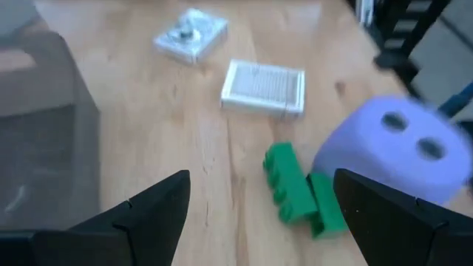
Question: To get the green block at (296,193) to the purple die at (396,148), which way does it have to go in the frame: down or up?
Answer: up

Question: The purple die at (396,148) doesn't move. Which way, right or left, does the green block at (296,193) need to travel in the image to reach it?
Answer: right

